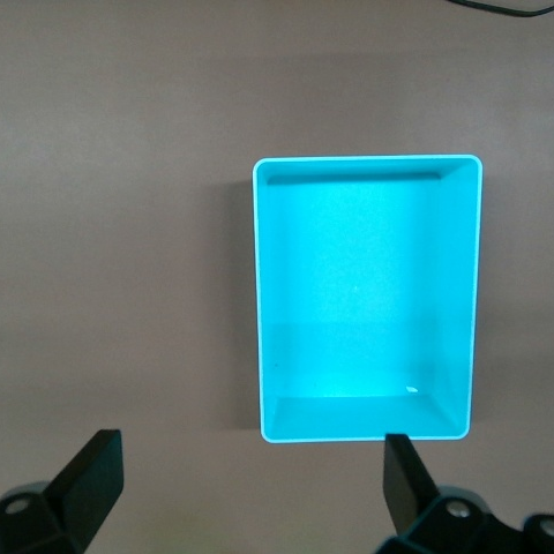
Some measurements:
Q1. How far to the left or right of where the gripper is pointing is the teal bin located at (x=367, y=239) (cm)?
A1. 11.7 centimetres right

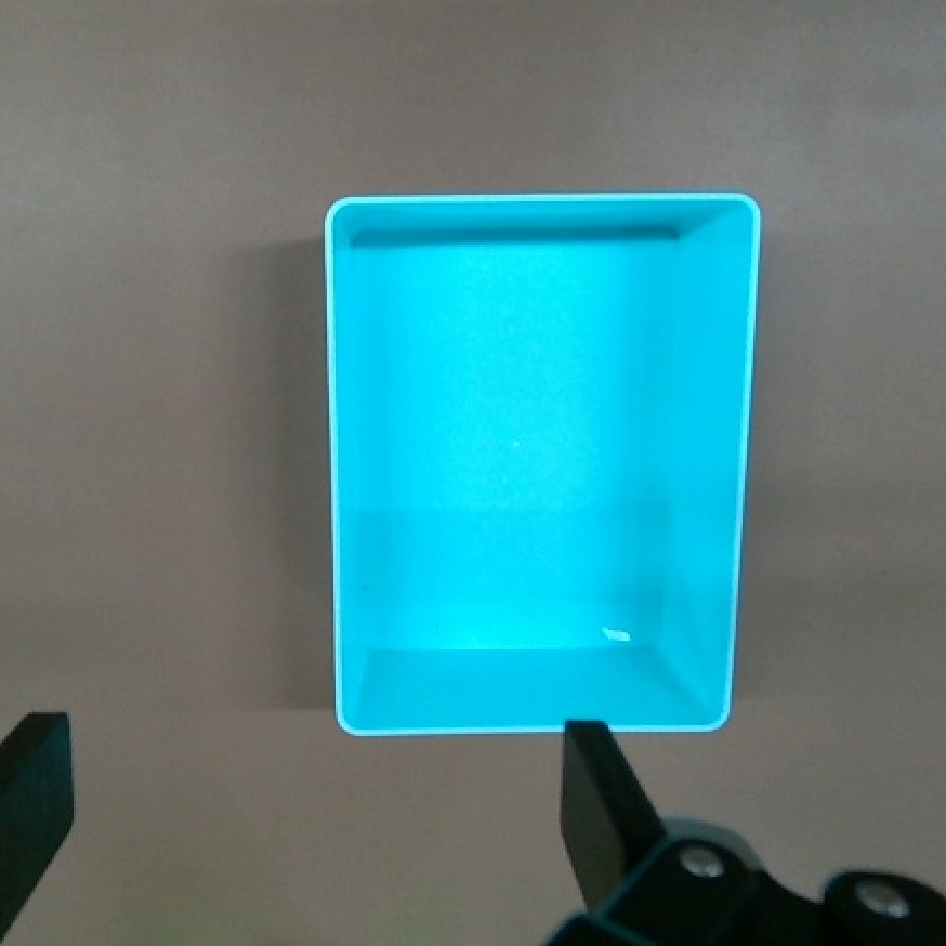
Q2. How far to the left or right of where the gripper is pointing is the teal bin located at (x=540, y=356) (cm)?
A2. 12.2 centimetres right

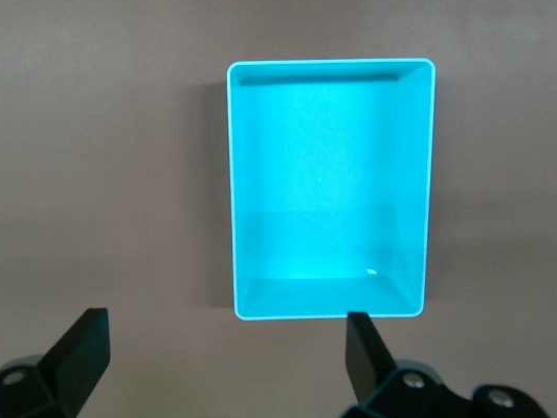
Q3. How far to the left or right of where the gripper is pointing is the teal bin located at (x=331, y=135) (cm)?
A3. 11.7 centimetres right

